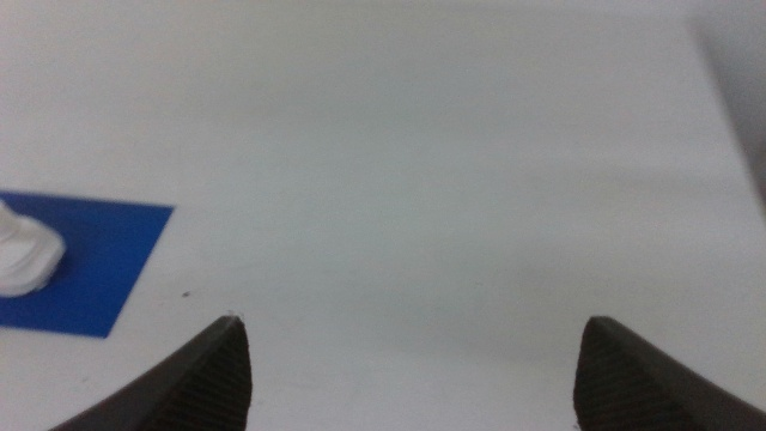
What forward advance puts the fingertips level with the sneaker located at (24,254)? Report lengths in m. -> 0.190 m
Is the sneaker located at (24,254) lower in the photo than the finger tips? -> no
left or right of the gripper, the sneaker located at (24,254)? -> left
